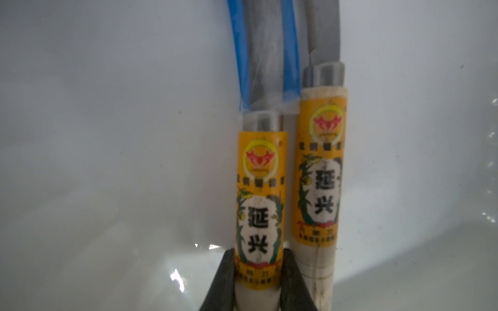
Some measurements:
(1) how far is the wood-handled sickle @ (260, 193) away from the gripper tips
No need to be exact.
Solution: around 0.05m
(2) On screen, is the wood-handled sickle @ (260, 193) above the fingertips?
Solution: yes
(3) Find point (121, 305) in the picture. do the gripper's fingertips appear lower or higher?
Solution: higher
